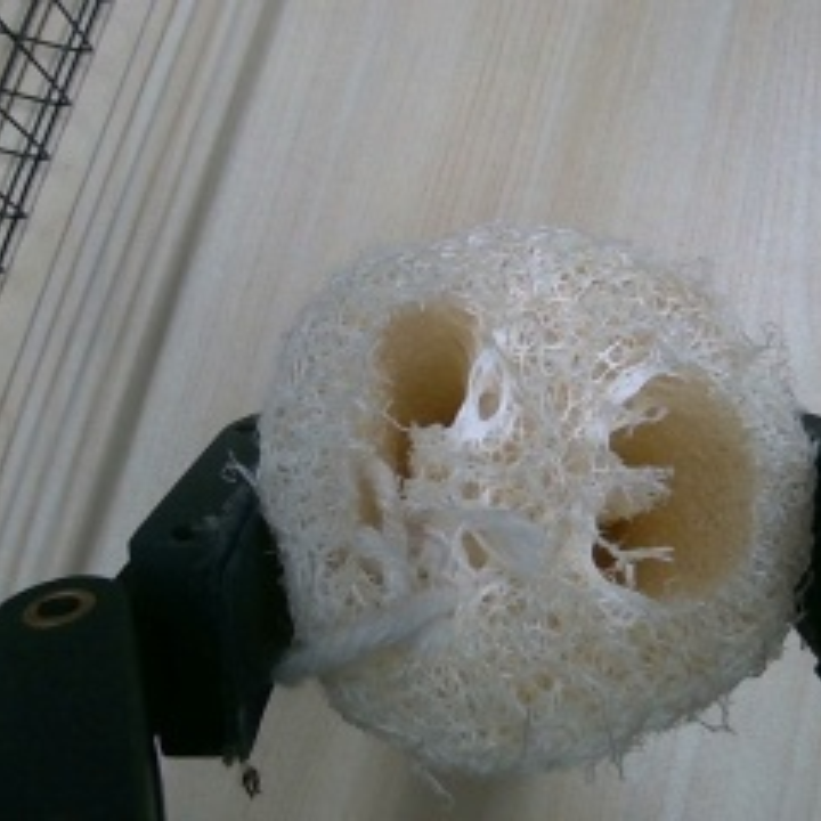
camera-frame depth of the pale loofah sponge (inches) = 2.6
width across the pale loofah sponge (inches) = 2.0
